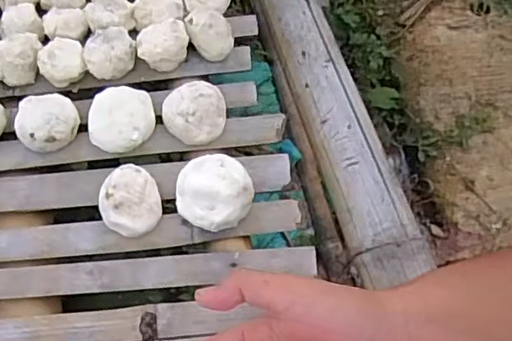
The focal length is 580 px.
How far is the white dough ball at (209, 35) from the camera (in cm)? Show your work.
Opposite edges: (209, 9), (209, 61)
Real size ≈ 7.3 cm
Apparent size = 61 - 9 = 52 px
Depth = focal length × real size / apparent size = 580 × 7.3 / 52 = 81.4 cm
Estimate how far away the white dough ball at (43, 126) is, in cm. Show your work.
Opposite edges: (13, 123), (80, 123)
Real size ≈ 8.8 cm
Apparent size = 80 - 13 = 67 px
Depth = focal length × real size / apparent size = 580 × 8.8 / 67 = 76.2 cm
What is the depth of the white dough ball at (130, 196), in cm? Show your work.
Opposite edges: (130, 163), (130, 237)
Real size ≈ 9.1 cm
Apparent size = 237 - 163 = 74 px
Depth = focal length × real size / apparent size = 580 × 9.1 / 74 = 71.3 cm
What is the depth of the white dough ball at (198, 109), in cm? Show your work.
Opposite edges: (161, 113), (226, 113)
Real size ≈ 8.5 cm
Apparent size = 226 - 161 = 65 px
Depth = focal length × real size / apparent size = 580 × 8.5 / 65 = 75.8 cm
